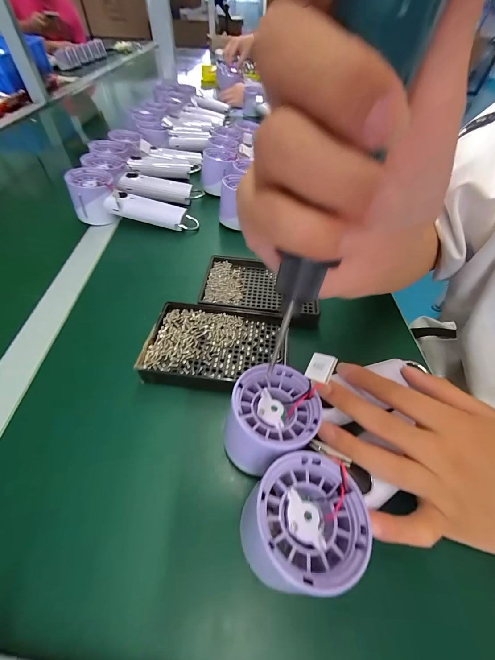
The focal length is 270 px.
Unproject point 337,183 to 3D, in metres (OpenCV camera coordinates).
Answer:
(0.029, -0.047, 0.086)

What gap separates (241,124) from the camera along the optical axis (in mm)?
582

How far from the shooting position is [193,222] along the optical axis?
439 mm

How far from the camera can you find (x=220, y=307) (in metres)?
0.296

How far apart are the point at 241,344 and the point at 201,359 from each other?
0.144ft

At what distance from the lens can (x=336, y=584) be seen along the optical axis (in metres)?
0.129

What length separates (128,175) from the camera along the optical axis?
0.459 meters

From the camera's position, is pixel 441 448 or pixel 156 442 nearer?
pixel 441 448

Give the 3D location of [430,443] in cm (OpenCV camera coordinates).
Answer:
(12.2, 7.6, 18.0)

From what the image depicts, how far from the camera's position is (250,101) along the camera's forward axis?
0.800m

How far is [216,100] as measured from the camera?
84.5cm

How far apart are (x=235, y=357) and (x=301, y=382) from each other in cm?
8.2

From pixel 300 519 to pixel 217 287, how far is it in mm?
239

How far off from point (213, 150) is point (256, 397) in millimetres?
480

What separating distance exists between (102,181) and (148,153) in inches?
6.24

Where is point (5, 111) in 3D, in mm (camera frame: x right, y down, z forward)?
(-700, -633, 778)

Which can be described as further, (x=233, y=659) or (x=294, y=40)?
(x=233, y=659)

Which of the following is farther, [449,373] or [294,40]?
[449,373]

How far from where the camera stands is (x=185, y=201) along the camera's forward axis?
473mm

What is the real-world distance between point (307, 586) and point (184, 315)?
239 mm

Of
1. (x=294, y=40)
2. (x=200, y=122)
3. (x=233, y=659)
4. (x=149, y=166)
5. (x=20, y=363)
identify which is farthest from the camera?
(x=200, y=122)

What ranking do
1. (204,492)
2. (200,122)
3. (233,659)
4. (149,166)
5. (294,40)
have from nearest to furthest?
(294,40)
(233,659)
(204,492)
(149,166)
(200,122)

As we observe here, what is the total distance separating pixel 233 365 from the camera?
0.261 meters
